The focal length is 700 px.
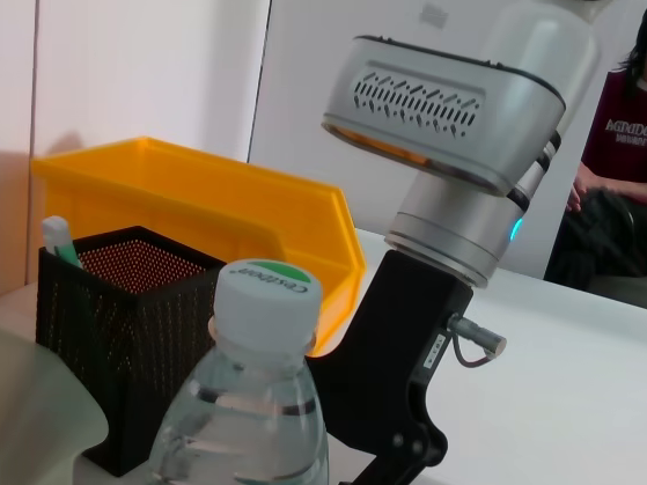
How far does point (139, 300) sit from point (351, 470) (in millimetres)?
168

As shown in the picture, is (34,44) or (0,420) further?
(34,44)

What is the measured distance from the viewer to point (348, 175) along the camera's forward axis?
909 millimetres

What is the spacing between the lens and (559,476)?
45.3cm

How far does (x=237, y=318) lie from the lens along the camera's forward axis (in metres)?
0.199

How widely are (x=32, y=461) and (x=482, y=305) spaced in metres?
0.476

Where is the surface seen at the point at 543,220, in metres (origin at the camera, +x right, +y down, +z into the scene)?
(0.262, -0.026, 0.846)

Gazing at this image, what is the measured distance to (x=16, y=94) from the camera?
20.10 inches

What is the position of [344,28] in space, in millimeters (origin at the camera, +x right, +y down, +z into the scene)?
(25, -260, 863)

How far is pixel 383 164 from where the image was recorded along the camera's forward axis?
89.1cm

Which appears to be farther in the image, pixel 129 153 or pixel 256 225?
pixel 129 153

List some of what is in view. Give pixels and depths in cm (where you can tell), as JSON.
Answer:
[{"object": "pen holder", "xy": [123, 324], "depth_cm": 34.7}, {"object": "green art knife", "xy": [59, 240], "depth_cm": 35.7}, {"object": "trash can", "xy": [227, 213]}]

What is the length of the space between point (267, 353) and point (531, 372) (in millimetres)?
438

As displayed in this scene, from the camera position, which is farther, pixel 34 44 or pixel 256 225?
pixel 34 44

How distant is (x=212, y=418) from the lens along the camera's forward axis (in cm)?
20.6

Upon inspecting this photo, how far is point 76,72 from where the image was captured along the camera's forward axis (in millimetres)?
567

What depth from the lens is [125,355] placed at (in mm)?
351

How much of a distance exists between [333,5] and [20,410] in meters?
0.643
